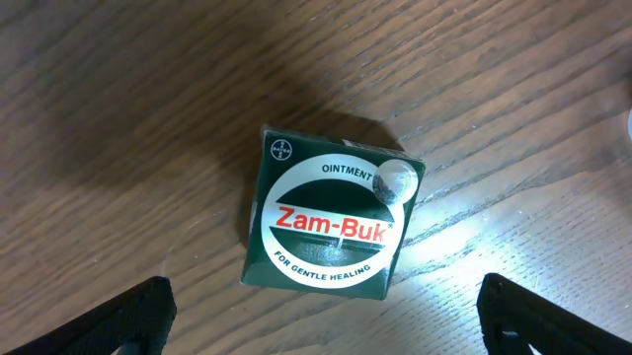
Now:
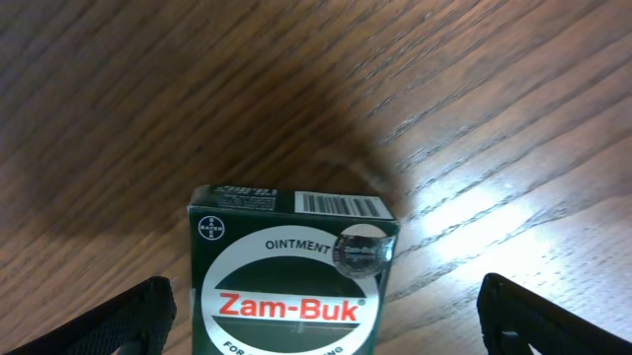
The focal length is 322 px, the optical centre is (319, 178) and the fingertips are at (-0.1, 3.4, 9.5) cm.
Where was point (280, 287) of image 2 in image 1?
[328, 206]
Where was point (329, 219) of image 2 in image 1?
[373, 152]
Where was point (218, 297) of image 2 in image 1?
[277, 210]
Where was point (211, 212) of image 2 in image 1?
[283, 136]
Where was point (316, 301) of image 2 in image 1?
[355, 221]
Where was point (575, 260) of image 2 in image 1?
[553, 223]
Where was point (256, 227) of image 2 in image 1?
[317, 152]
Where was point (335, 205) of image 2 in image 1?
[374, 148]
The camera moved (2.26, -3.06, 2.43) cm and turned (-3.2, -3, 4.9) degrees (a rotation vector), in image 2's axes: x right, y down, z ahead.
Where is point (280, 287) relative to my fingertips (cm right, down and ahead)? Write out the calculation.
Match in image 1: (328, 206)
Lens distortion: small
Without the rotation = (328, 206) rotated by (3.2, 3, -4.9) degrees = (346, 186)
Parallax in y = 186 − 287 = -101 px
Pixels from centre = 186 − 178 = 8 px
Depth = (focal length × move down − pixels from centre × move ahead) ÷ parallax = (322 × (-3.06) − 8 × 2.43) ÷ (-101) = (-985.32 − 19.44) ÷ (-101) = -1004.76 ÷ (-101) = 9.9 cm
Right of the camera = (x − centre x) × depth ÷ focal length = (280 − 319) × 9.9 ÷ 322 = -1.2 cm
Down from the camera = (y − centre y) × depth ÷ focal length = (287 − 178) × 9.9 ÷ 322 = 3.4 cm
From the fingertips = (right, down, depth) − fingertips = (-1.2, 3.4, 9.9) − (-0.1, 3.4, 9.5) = (-1.1, 0.0, 0.4) cm
Would the fingertips close on that exact spot? yes
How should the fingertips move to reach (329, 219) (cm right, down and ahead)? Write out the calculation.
Match in image 1: (373, 152)
Lens distortion: small
Without the rotation = (373, 152) rotated by (3.2, 3, -4.9) degrees = (388, 128)
Parallax in y = 128 − 219 = -91 px
Pixels from centre = 128 − 178 = -50 px
Depth = (focal length × move down − pixels from centre × move ahead) ÷ parallax = (322 × (-3.06) − (-50) × 2.43) ÷ (-91) = (-985.32 − (-121.5)) ÷ (-91) = -863.82 ÷ (-91) = 9.5 cm
Right of the camera = (x − centre x) × depth ÷ focal length = (329 − 319) × 9.5 ÷ 322 = 0.3 cm
Down from the camera = (y − centre y) × depth ÷ focal length = (219 − 178) × 9.5 ÷ 322 = 1.2 cm
From the fingertips = (right, down, depth) − fingertips = (0.3, 1.2, 9.5) − (-0.1, 3.4, 9.5) = (0.4, -2.2, 0.0) cm
Would the fingertips close on that exact spot? no
